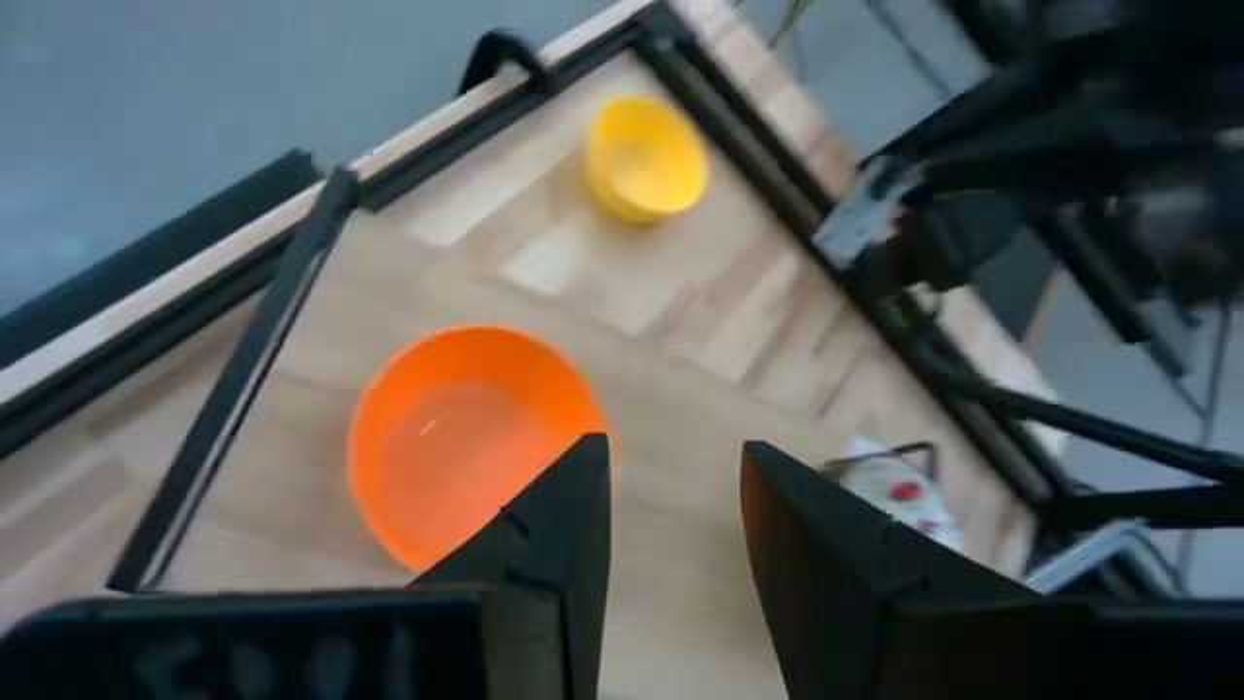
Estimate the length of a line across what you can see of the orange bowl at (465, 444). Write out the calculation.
Physical size ≈ 11.3 cm
Edge pixels: (358, 506), (554, 351)
Size in the image = √((554 − 358)² + (506 − 351)²) = 250 px
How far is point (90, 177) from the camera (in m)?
1.157
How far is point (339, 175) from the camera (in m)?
0.308
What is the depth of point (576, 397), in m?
0.319
